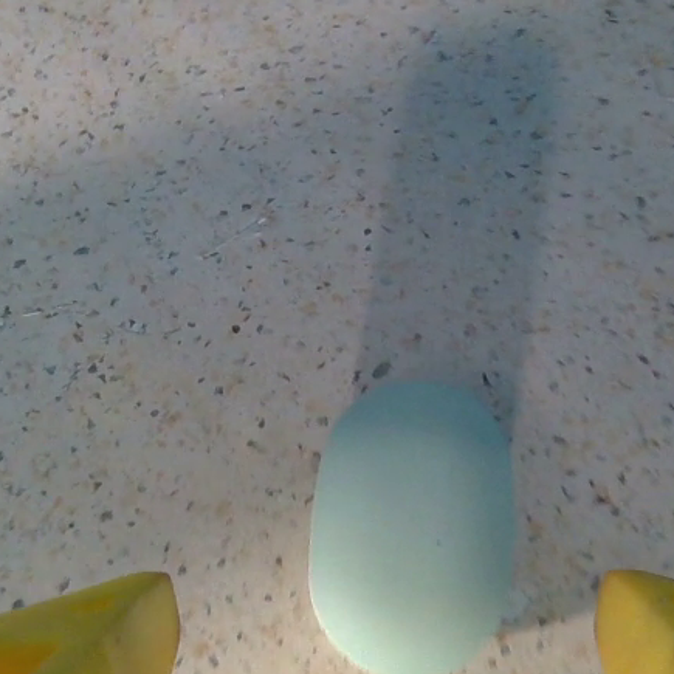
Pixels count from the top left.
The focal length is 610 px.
* **forward gripper travel left to the pale blue case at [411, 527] (mm):** 26
